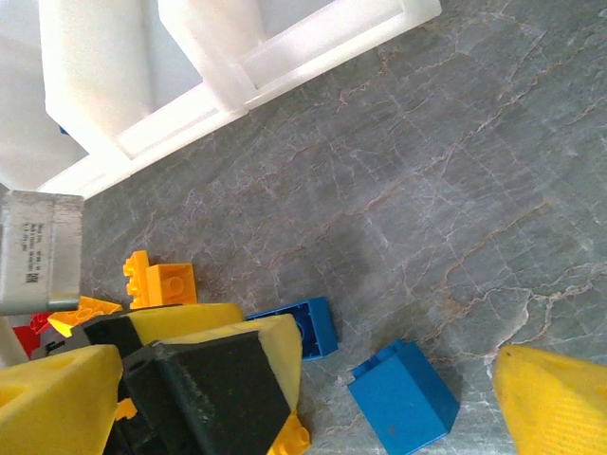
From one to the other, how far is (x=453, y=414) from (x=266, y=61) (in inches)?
8.05

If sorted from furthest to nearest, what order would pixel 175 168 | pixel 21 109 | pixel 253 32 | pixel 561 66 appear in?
pixel 21 109 → pixel 175 168 → pixel 253 32 → pixel 561 66

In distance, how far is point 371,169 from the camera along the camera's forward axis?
0.21 meters

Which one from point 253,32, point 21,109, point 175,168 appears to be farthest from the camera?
point 21,109

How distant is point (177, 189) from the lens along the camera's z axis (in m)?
0.30

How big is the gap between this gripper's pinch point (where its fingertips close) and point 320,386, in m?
0.14

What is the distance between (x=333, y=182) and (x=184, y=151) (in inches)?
5.44

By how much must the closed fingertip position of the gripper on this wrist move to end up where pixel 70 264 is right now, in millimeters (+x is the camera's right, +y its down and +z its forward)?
(-81, -21, 32)

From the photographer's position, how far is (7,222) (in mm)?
119

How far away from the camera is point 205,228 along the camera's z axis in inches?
10.98

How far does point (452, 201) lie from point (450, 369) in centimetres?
8.5

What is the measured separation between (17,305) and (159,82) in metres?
0.25

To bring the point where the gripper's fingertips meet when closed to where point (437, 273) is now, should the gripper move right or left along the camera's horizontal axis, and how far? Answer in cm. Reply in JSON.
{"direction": "right", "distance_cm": 6.7}

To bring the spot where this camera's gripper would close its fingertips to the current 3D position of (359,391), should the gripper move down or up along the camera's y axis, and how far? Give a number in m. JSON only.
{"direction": "down", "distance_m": 0.044}

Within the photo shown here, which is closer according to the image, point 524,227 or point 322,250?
point 524,227

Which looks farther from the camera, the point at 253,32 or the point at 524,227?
the point at 253,32

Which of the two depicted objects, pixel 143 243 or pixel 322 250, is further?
pixel 143 243

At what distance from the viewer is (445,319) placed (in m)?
0.19

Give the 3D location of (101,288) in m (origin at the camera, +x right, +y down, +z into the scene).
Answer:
(-0.190, 0.059, 0.340)

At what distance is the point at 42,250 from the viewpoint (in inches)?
4.81

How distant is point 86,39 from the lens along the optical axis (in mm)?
277

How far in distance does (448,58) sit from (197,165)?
190 millimetres

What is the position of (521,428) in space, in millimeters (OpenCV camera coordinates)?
(48, 46, 83)

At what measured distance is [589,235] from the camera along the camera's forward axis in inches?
6.35

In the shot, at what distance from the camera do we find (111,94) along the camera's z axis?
283 millimetres

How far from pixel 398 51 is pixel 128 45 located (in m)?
0.23

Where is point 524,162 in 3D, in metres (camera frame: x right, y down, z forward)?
(0.104, -0.030, 0.176)
